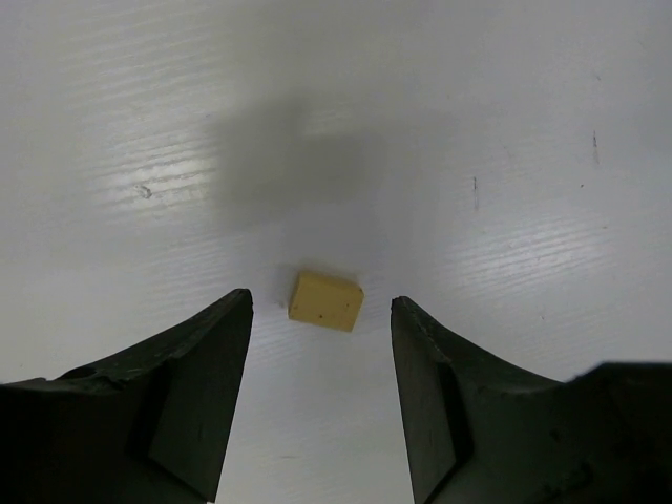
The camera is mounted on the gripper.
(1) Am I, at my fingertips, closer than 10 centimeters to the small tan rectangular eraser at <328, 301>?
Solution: Yes
